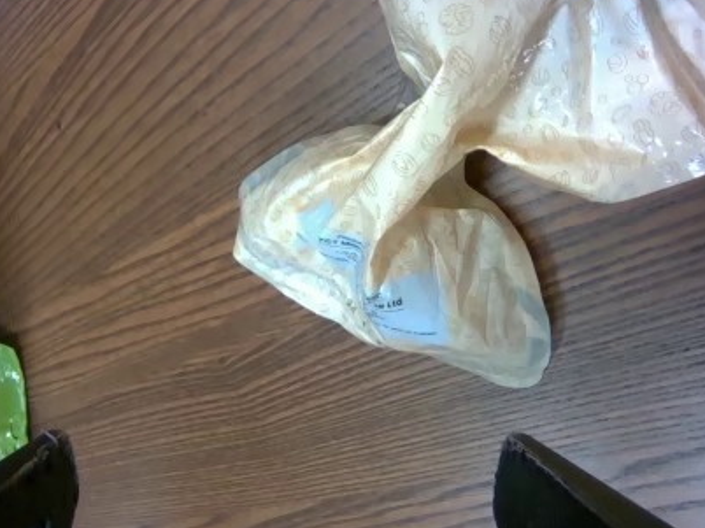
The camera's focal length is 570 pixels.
1. From the wrist cam's point of view, where is the cream plastic packet relative to the gripper's aim, horizontally and vertically, in inches? Answer in JSON. Positive means right and down.
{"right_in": 3.5, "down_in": -2.2}
2. How much approach distance remains between the fingertips and the cream plastic packet, in inches? Answer in JSON.
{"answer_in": 3.7}
